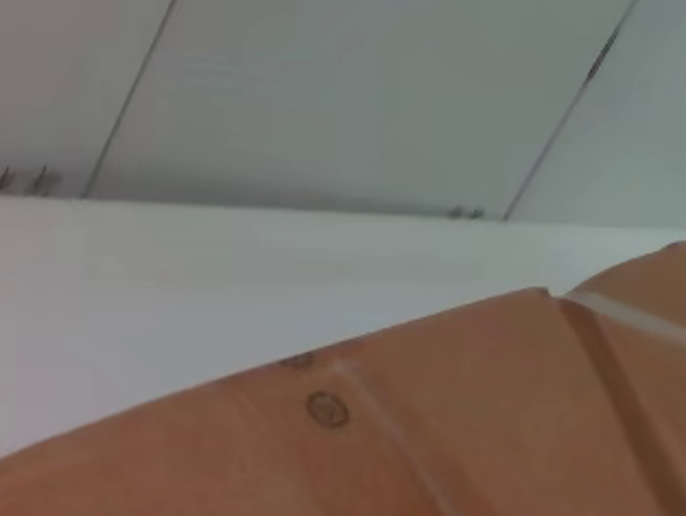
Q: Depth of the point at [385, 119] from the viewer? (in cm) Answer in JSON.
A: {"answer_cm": 92.4}
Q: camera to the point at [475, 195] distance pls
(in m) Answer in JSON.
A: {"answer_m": 1.042}
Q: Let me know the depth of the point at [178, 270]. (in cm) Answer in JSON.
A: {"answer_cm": 78.0}
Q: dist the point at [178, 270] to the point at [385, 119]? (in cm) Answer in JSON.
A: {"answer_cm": 21.7}
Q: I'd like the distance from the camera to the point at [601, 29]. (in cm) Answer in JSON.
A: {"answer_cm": 99.1}
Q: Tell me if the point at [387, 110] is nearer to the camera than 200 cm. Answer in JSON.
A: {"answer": true}
